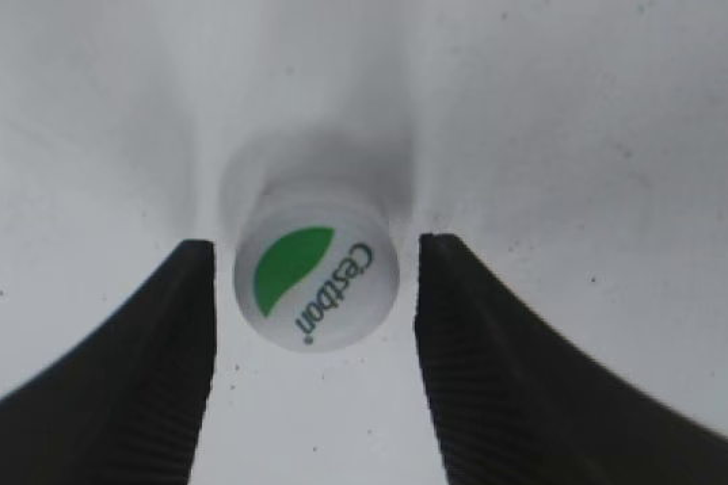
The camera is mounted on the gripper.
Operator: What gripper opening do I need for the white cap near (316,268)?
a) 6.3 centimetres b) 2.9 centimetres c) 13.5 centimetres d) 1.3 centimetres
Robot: b) 2.9 centimetres
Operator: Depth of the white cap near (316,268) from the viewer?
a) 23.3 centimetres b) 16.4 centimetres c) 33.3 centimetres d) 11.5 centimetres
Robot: d) 11.5 centimetres
